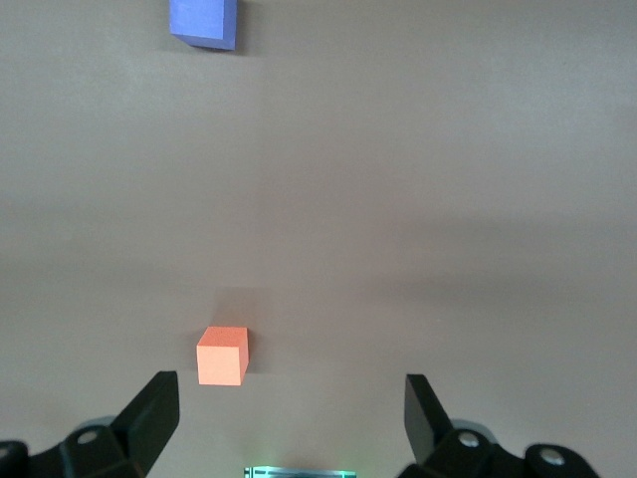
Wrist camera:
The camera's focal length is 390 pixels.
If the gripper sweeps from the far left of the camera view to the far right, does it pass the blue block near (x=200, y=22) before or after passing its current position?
before
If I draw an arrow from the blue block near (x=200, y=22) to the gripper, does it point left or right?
right
